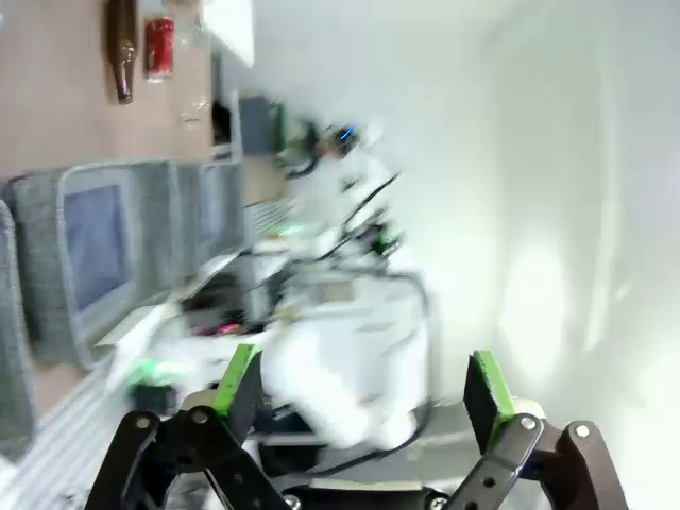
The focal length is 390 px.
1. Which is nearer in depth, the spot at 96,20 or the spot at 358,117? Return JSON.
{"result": "spot at 96,20"}
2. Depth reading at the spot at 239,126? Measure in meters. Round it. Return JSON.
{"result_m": 1.7}
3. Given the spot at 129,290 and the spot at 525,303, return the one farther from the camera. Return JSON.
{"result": "spot at 525,303"}
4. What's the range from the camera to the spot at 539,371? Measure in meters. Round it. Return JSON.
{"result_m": 2.5}
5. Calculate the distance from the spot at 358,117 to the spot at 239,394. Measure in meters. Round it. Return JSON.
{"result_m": 3.3}
